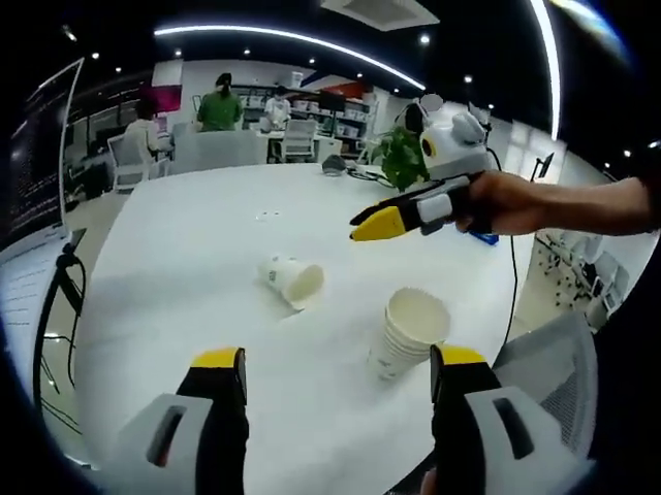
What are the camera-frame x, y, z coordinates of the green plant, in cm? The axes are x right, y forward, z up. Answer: (25.7, 76.4, 31.4)
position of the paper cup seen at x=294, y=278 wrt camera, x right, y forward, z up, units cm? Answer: (-5.6, 29.5, -4.3)
